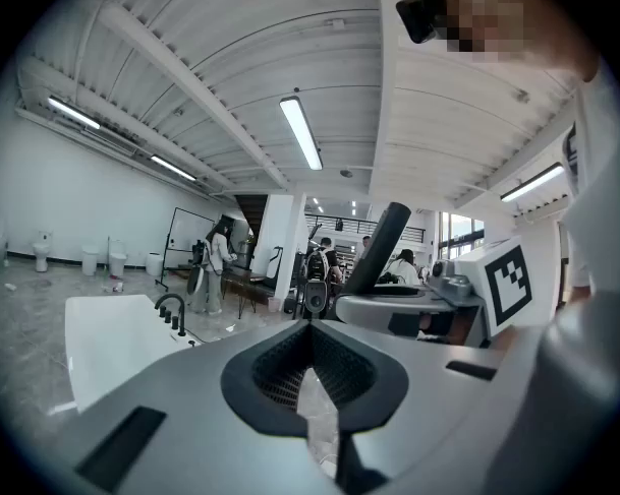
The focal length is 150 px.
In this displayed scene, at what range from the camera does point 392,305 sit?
0.113m

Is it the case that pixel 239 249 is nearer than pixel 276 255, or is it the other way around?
pixel 276 255

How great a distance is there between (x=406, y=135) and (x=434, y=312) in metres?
2.307

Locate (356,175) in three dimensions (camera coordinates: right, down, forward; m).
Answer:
(0.898, -1.383, 2.714)

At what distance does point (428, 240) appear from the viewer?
594.0 cm

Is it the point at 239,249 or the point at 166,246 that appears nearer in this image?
the point at 166,246

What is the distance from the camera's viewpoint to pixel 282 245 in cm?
419.6

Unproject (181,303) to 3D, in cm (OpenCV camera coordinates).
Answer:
(-79.5, 35.1, 75.5)

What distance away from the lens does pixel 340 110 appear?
1391 millimetres

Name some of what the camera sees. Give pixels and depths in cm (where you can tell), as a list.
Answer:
- tub (104, 343)
- faucet (181, 318): 75.8 cm

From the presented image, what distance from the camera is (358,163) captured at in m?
2.330

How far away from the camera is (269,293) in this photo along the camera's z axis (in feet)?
11.014

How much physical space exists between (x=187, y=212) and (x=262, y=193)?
1.907m

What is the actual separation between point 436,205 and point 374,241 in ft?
11.966

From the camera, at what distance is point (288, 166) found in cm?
247.2

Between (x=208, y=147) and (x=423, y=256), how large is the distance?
823.1 centimetres

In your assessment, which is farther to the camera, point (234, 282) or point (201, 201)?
point (201, 201)

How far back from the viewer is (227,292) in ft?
11.543
